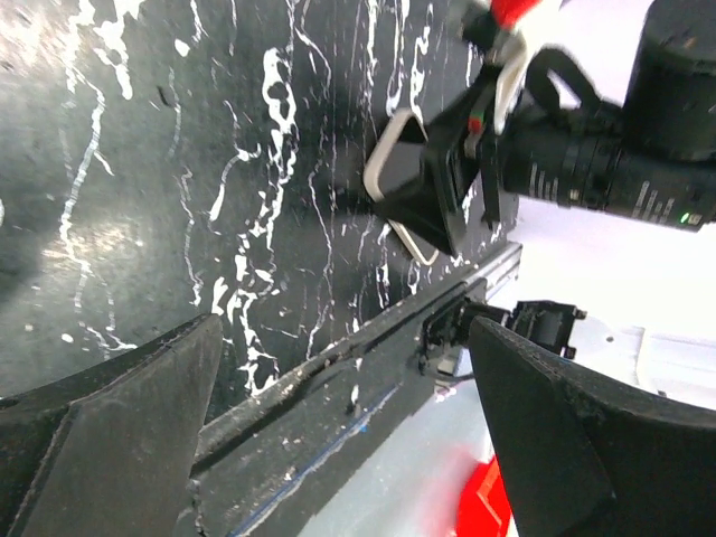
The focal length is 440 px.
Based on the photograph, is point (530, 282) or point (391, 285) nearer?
point (391, 285)

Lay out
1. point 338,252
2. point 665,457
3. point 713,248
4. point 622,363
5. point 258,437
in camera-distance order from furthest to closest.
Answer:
point 713,248 → point 622,363 → point 338,252 → point 258,437 → point 665,457

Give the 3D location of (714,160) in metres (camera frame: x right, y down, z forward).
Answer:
(0.181, -0.055, 0.215)

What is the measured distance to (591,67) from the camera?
0.641 m

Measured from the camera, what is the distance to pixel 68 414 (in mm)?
68

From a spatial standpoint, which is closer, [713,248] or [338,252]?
[338,252]

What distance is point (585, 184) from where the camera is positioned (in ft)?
0.807

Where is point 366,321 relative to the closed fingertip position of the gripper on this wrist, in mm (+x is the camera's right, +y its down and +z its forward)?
(16, 24, 229)

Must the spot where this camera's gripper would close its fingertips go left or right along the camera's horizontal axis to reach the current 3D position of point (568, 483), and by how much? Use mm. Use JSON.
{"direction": "right", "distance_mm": 43}

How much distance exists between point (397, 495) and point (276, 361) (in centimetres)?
33.6

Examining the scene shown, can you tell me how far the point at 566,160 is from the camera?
24.7cm

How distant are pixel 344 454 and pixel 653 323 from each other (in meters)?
0.580

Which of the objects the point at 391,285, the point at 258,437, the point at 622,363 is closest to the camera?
the point at 258,437

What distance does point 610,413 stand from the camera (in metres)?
0.070

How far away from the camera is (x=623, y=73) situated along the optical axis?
619 millimetres

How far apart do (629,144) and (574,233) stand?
0.540m

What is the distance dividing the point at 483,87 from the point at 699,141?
0.115 m

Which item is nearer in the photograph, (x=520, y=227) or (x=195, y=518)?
(x=195, y=518)

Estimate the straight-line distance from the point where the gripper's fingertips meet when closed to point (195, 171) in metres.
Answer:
0.115

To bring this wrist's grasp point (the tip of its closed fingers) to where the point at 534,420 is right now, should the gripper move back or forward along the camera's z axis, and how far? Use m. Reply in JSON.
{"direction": "back", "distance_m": 0.052}

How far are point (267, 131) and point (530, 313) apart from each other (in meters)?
0.386

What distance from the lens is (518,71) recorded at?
0.789ft

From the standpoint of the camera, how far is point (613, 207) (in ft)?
0.807

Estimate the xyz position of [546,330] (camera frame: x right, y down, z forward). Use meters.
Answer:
(0.218, 0.065, 0.483)

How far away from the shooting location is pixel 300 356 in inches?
12.16

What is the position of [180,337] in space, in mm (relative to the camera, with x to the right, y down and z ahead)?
(-45, 17, 116)

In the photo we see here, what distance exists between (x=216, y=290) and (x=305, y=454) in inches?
6.97
